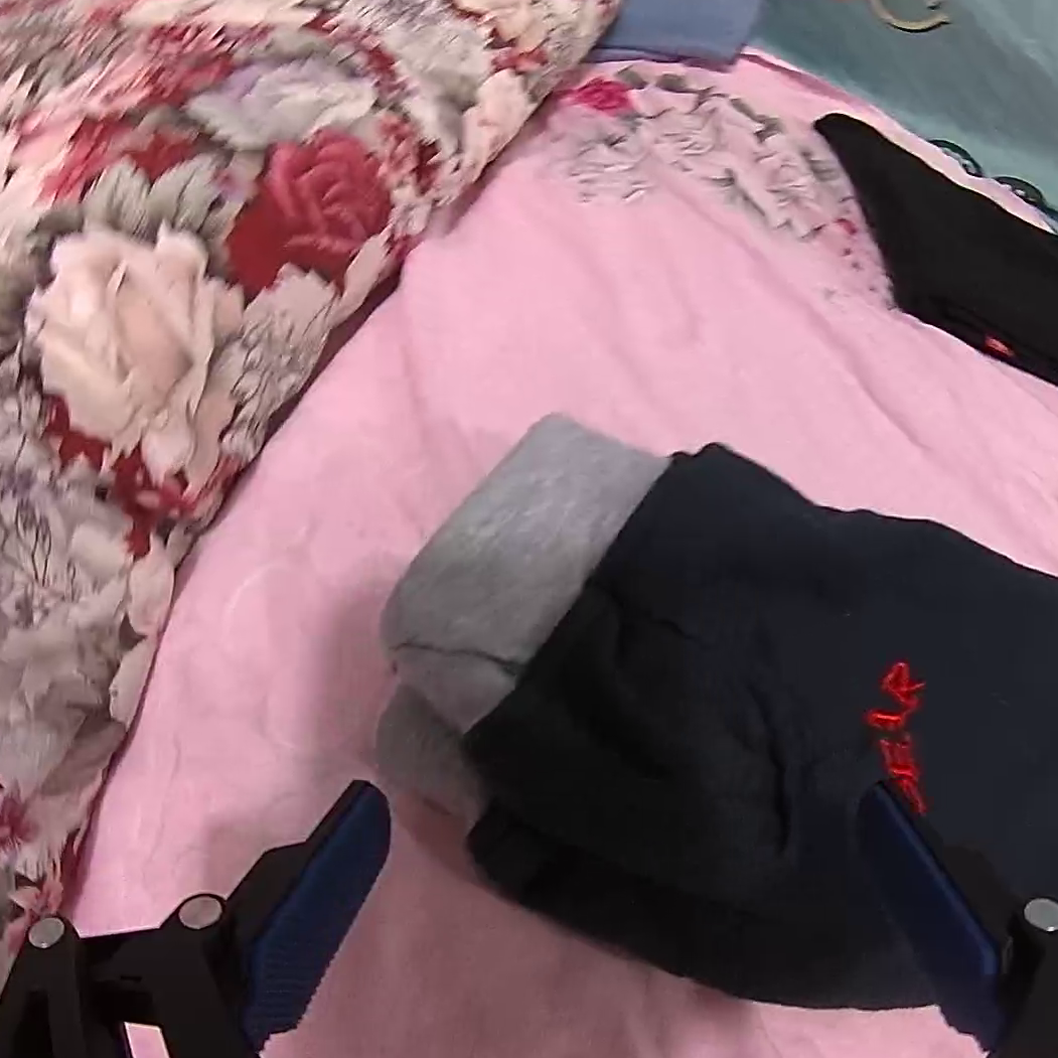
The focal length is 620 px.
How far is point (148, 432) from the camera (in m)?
0.117
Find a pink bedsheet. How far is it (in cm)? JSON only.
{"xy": [620, 307], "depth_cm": 24.3}
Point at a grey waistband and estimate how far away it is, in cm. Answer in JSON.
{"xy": [509, 559], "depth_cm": 13.4}
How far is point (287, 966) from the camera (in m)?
0.065
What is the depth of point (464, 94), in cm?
19.2
